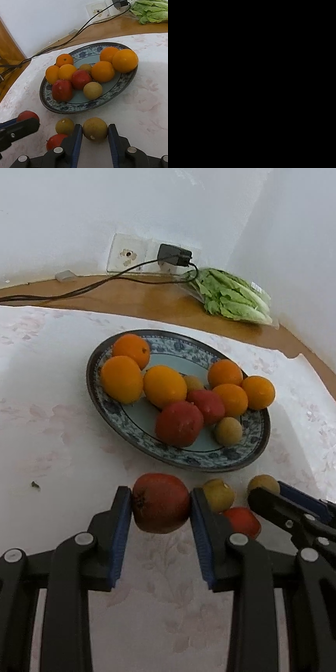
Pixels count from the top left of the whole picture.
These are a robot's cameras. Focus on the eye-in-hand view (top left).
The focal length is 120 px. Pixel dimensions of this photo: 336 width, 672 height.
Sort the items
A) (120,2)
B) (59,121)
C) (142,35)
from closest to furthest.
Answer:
(59,121)
(142,35)
(120,2)

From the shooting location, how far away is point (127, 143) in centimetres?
8.1

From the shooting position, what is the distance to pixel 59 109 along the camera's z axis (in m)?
0.163

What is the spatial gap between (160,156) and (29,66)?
17.13 inches

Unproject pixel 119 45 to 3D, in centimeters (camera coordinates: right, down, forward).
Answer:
(6.7, -7.6, 21.8)

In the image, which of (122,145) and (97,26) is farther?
(97,26)

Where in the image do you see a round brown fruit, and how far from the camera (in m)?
(95, 132), 0.108 m

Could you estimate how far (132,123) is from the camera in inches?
4.83

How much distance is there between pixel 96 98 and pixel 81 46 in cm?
22.2

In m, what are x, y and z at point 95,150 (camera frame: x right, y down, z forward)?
(0.011, 0.073, 0.117)

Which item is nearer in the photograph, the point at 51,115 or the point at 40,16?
the point at 51,115

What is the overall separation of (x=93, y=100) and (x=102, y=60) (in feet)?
0.220

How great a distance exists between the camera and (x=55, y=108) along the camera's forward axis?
0.167m

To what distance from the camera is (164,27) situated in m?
0.268

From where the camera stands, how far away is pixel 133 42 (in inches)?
9.69

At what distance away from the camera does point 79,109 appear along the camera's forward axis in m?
0.153

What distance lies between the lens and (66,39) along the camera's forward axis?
460 mm

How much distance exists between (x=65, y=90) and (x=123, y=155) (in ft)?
0.387
